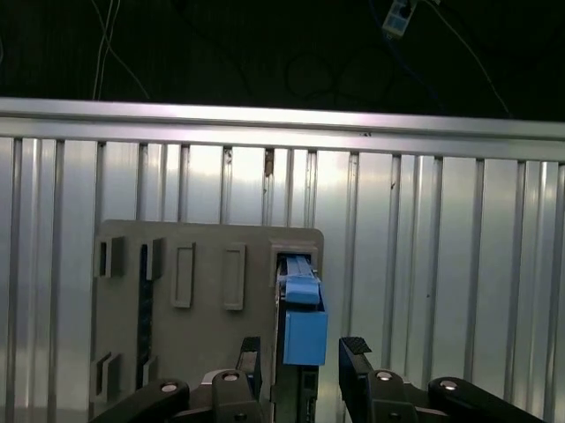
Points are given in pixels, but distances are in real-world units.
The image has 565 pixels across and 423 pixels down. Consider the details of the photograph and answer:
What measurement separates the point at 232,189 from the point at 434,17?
1.175 meters

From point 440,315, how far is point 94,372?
1.046ft

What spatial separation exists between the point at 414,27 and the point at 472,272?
43.06 inches

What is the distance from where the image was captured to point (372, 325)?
0.332m

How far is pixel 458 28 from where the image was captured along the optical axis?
115.1cm

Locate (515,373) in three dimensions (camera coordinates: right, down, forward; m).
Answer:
(0.226, 0.152, 0.333)

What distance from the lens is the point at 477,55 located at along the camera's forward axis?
1156mm

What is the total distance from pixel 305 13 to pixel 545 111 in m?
0.870

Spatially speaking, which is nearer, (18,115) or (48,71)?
(18,115)

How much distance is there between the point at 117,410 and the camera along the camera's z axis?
94mm

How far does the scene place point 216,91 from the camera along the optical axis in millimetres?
1166

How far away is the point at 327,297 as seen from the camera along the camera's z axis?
330 mm

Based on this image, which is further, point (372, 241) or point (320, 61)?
point (320, 61)

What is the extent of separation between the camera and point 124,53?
3.828 feet

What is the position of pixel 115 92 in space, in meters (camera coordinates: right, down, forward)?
(-0.556, -0.413, 1.170)

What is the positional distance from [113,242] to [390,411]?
275 mm

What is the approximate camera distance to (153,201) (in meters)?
0.331

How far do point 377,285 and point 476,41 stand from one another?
118.6 centimetres

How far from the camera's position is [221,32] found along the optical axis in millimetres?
1159

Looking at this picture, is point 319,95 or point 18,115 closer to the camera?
point 18,115

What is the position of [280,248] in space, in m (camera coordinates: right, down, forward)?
(0.000, 0.027, 0.288)
